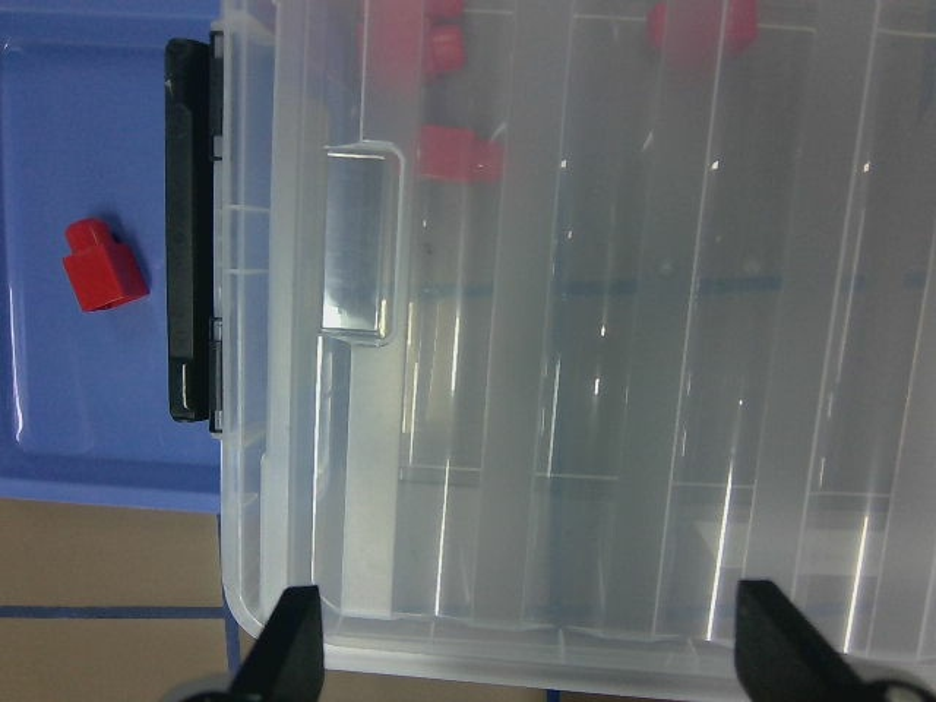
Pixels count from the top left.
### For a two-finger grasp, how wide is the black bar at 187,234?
About 2.1 cm

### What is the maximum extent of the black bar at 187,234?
About 17.0 cm

